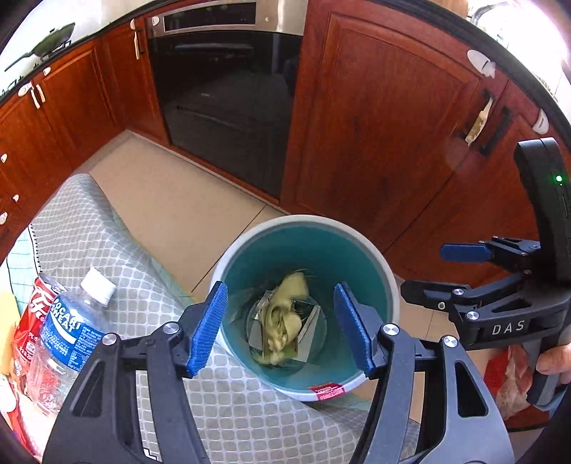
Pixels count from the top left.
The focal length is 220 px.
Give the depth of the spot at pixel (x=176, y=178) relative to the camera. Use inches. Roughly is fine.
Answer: Roughly 35 in from the viewpoint.
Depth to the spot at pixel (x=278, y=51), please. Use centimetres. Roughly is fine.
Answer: The camera is 34 cm from the spot at pixel (x=278, y=51).
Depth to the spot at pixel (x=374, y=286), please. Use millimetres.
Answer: Looks like 285 mm.
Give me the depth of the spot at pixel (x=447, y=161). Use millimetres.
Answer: Depth: 314 mm.
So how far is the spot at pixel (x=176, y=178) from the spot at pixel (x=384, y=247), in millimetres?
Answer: About 877 mm, straight-line.
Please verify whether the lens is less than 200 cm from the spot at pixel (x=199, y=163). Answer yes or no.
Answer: Yes.
